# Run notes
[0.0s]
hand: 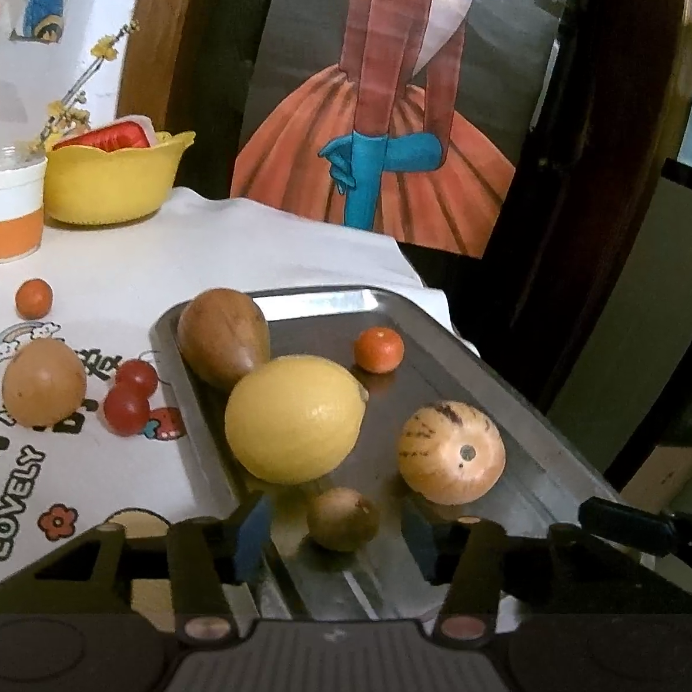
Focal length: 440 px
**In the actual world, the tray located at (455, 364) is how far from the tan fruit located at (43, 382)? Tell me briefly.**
I'd say 261mm.

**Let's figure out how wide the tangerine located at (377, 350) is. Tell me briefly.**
Somewhere near 34mm.

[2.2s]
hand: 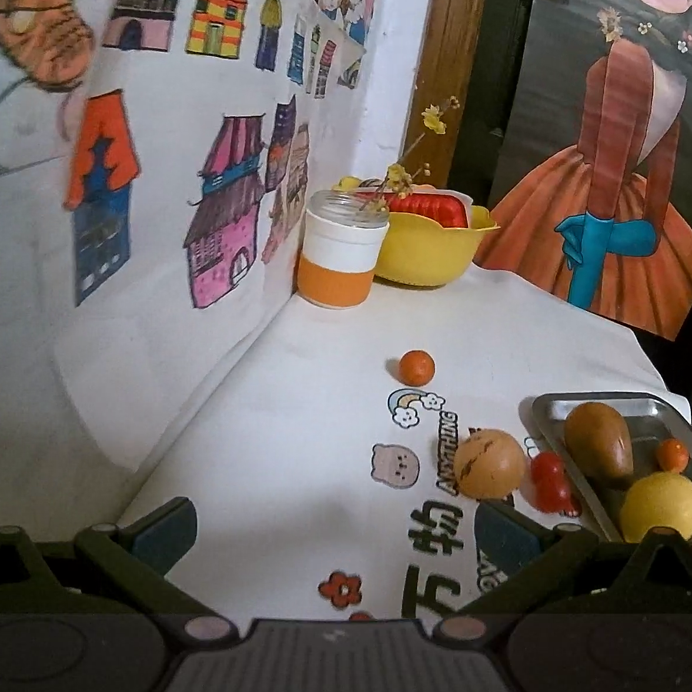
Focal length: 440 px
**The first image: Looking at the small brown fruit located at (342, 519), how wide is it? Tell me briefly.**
The small brown fruit located at (342, 519): about 29mm.

